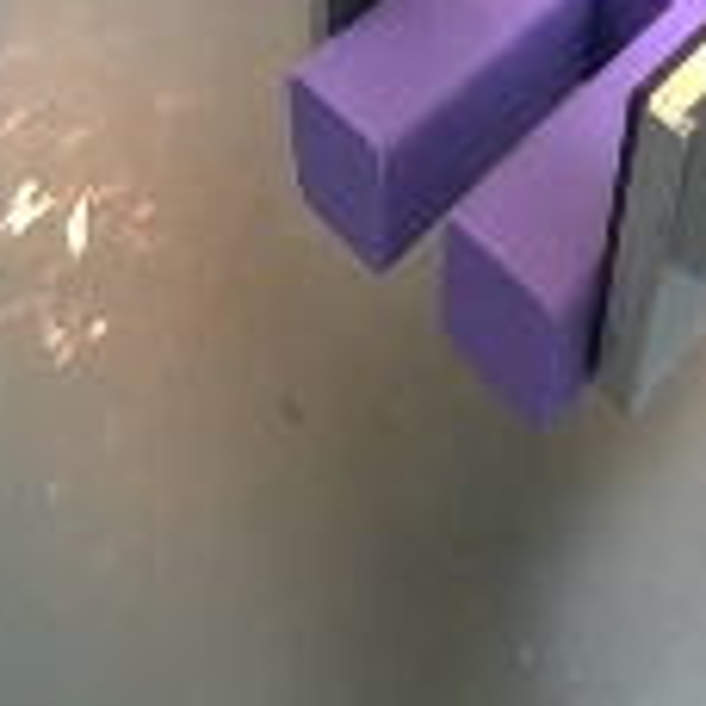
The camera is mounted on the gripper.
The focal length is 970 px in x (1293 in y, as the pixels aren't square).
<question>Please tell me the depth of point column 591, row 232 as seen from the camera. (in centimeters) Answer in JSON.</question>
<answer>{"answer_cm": 13.1}</answer>
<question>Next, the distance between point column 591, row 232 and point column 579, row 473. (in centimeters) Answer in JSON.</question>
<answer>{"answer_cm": 8.6}</answer>
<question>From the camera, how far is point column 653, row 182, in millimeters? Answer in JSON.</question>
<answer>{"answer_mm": 110}</answer>
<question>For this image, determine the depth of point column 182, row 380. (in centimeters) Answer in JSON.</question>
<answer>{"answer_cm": 22.5}</answer>
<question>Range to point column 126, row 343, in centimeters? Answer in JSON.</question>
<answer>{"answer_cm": 23.0}</answer>
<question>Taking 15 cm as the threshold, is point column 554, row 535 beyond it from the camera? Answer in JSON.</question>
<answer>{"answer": true}</answer>
